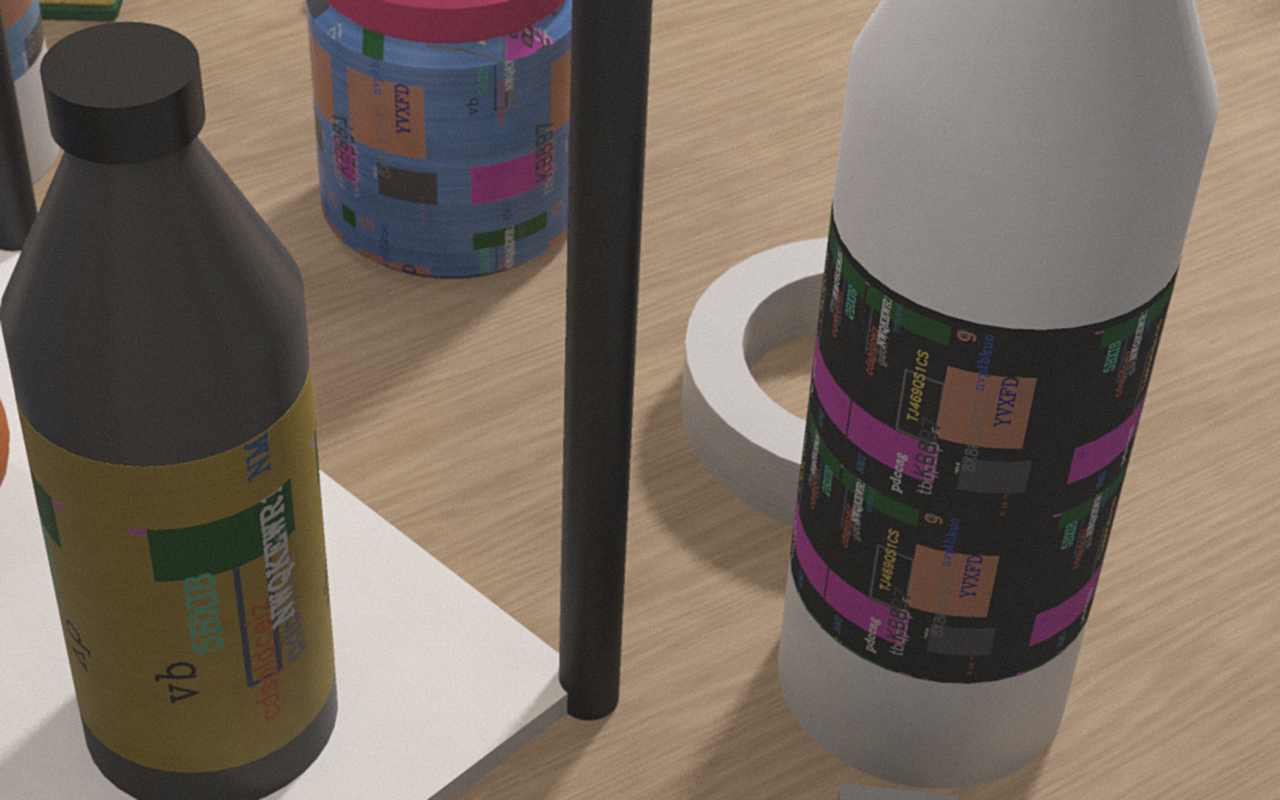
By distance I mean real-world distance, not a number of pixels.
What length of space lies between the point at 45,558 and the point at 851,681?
0.714 feet

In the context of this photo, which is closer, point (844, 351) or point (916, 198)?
point (916, 198)

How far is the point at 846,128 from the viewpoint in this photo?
456 mm

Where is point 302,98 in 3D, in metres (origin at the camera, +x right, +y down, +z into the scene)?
(-0.118, -0.105, 0.763)

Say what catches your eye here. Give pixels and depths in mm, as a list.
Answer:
- bottle [170, 436]: 442 mm

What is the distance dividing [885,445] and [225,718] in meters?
0.164

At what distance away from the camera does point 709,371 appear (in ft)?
2.053

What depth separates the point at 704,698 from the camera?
22.29 inches

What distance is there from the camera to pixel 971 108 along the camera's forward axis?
1.387 ft

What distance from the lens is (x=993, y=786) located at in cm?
54.8

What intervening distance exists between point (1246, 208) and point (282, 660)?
390 millimetres

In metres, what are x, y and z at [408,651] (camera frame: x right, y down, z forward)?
(-0.060, 0.065, 0.563)

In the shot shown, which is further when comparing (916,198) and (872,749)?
(872,749)

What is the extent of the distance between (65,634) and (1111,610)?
276 millimetres

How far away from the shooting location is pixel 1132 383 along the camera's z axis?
473 mm

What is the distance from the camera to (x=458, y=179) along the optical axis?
2.160ft

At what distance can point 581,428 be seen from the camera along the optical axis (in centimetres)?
49.2

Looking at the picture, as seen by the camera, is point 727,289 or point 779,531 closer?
point 779,531
